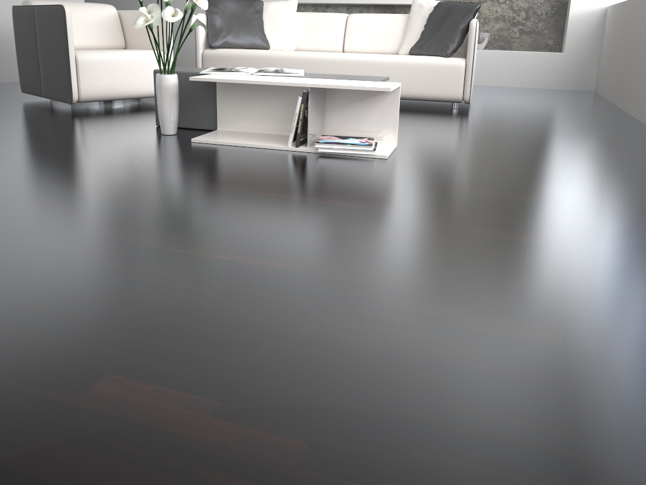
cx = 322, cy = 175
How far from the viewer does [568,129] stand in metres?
3.43

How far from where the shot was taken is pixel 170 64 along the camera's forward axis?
3.98m

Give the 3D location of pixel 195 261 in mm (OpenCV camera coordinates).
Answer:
(-305, 206, 1333)

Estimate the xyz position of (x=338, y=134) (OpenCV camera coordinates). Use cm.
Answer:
(8, -21, 280)

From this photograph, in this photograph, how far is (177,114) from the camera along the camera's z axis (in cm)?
288

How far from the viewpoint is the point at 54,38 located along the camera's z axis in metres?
3.53

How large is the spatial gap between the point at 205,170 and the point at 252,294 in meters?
1.09

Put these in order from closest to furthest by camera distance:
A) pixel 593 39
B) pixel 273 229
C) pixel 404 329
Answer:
pixel 404 329 → pixel 273 229 → pixel 593 39

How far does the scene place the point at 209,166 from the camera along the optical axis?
2.26m

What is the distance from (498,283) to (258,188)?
961 mm

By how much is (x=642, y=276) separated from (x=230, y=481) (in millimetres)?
1089

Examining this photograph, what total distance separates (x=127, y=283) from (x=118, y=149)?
4.72 feet

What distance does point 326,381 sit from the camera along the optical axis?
0.89 metres

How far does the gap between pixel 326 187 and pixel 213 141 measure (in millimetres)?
899

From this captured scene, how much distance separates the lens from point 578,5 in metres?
5.81

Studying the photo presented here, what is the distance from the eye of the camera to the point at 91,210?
5.51ft

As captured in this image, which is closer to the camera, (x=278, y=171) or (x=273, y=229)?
(x=273, y=229)

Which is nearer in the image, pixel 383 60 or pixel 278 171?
pixel 278 171

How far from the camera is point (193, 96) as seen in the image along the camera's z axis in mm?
3017

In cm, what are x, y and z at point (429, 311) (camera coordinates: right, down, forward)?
(22, 27, 113)

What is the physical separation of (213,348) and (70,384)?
0.23 meters

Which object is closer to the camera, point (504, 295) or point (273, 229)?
point (504, 295)

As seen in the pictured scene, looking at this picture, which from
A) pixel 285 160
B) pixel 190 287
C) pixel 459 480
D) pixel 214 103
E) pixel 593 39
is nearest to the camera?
pixel 459 480
